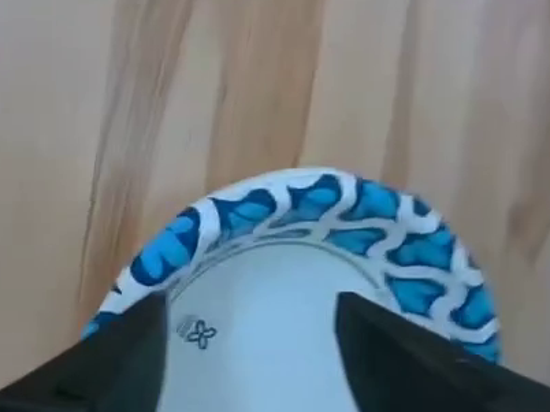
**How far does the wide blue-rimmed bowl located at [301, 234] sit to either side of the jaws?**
27 mm right

